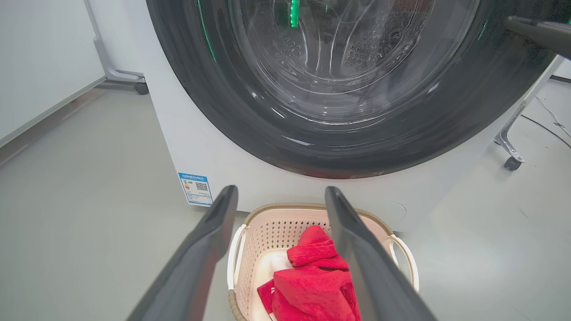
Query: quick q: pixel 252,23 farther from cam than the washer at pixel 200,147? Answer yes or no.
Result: no
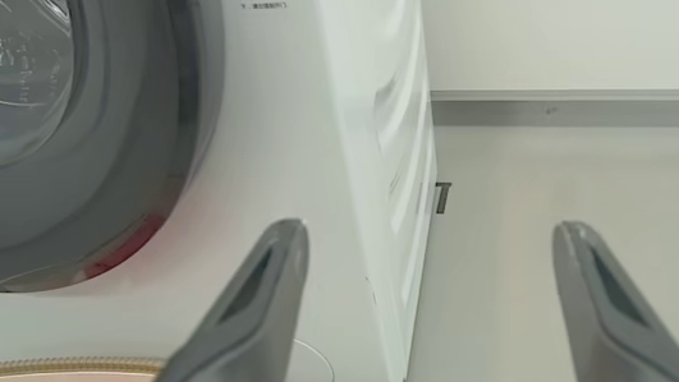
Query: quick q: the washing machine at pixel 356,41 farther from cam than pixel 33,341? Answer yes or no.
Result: no
